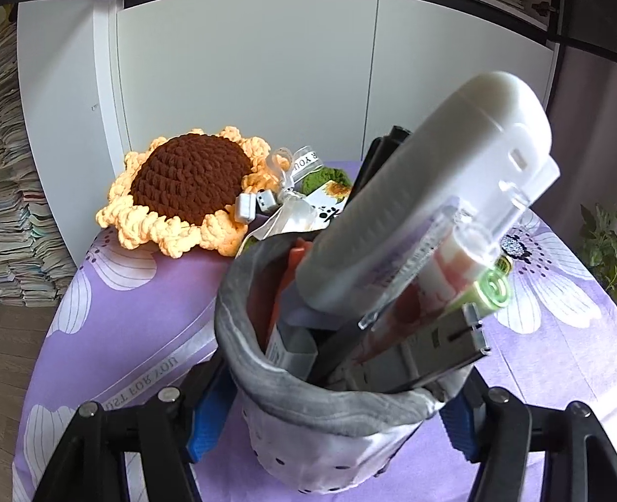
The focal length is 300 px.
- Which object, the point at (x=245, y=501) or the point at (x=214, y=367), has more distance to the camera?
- the point at (x=245, y=501)
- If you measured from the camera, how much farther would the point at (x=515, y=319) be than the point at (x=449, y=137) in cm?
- 16.6cm
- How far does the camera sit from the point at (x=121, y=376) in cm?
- 17.1cm
